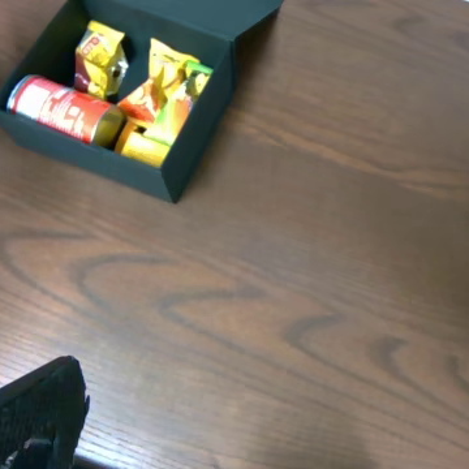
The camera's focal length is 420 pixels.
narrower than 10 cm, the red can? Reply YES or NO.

YES

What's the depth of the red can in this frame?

43.4 cm

